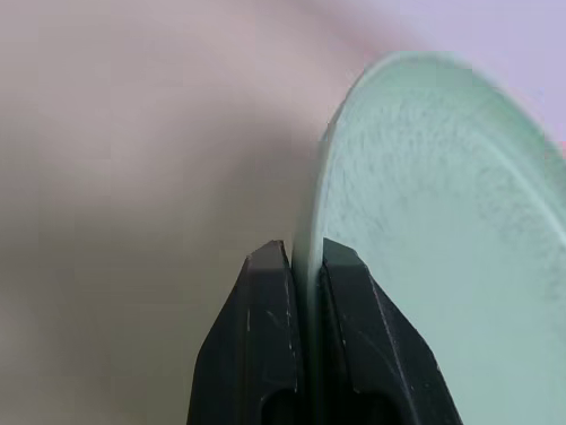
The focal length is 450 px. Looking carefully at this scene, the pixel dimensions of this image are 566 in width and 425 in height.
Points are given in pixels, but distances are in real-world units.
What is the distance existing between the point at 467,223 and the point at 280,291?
0.127 m

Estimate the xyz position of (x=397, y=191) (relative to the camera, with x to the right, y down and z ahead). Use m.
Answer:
(0.037, -0.007, 0.150)

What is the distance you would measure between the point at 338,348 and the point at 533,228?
0.176 m

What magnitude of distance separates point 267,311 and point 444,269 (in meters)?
0.107

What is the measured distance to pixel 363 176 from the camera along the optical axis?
14.0 cm

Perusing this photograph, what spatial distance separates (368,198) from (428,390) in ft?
0.268

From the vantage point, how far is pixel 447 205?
0.170 m

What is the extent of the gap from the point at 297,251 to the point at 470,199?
121mm

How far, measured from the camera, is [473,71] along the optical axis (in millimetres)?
188

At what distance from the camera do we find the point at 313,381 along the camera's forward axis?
0.232 feet

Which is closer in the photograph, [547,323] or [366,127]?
[366,127]

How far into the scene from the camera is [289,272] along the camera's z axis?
0.257 ft

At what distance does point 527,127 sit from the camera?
209 mm

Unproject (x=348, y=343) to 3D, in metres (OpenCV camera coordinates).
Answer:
(0.010, 0.019, 0.067)

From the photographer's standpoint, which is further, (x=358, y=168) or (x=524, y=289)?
(x=524, y=289)

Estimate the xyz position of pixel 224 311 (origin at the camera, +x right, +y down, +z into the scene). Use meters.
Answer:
(-0.009, 0.016, 0.071)

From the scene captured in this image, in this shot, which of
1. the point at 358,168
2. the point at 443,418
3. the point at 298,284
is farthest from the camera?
the point at 358,168

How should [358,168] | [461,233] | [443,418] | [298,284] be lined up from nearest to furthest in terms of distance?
[443,418] < [298,284] < [358,168] < [461,233]

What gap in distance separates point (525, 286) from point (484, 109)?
76 millimetres

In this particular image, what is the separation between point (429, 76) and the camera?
0.173 metres

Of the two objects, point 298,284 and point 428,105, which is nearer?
point 298,284

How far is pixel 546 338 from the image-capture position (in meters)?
0.184

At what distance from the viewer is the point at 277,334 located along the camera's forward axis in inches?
2.60
